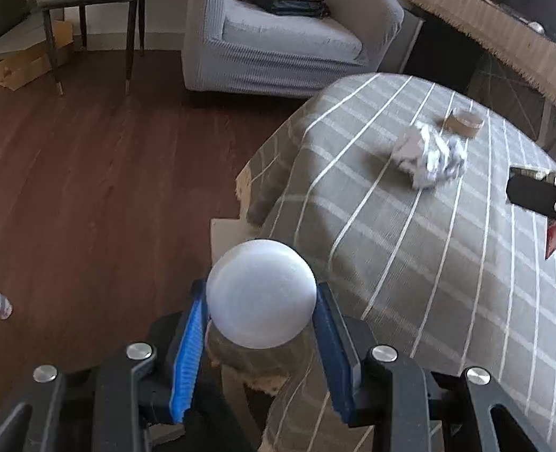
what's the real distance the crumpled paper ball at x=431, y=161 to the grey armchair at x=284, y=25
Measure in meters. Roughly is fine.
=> Approx. 0.92m
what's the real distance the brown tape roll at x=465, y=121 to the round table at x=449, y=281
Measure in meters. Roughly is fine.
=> Approx. 0.25m
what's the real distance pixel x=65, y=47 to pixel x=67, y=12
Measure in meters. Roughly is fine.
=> Approx. 0.21m
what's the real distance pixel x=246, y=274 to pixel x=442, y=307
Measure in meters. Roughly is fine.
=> Approx. 0.13m
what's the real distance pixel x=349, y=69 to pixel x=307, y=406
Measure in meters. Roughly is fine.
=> Approx. 1.10m
